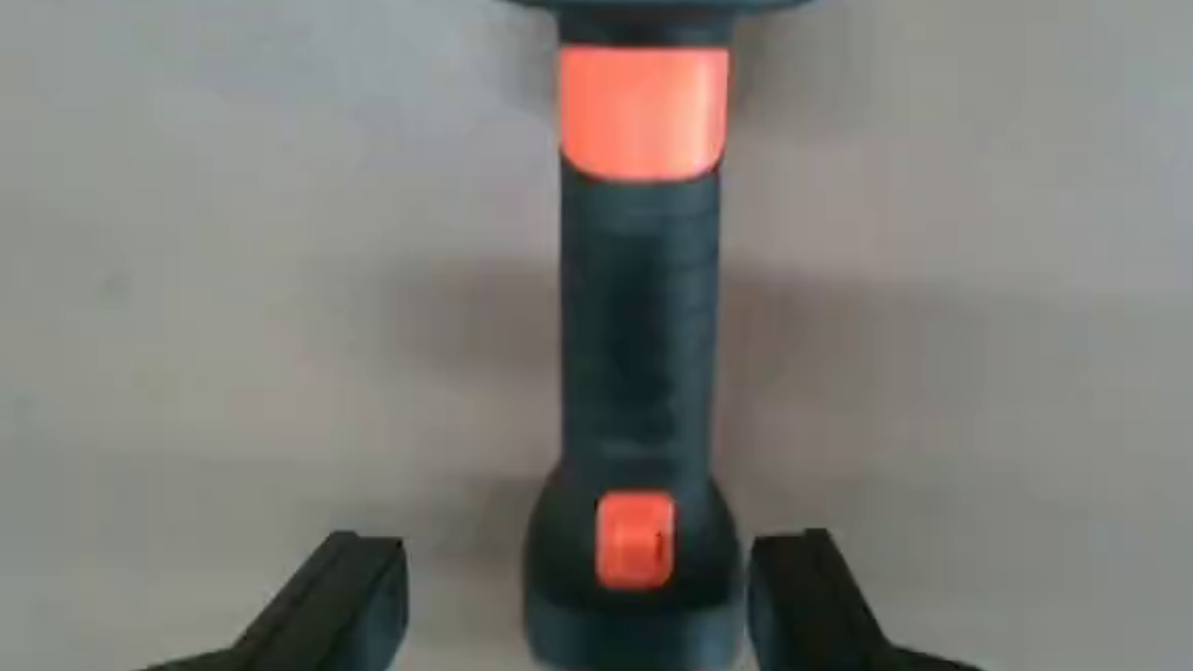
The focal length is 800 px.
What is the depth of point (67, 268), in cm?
21.5
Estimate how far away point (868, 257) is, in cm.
21.9
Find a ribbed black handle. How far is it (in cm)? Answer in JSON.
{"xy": [638, 241], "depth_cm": 14.8}
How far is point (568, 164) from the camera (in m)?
0.152
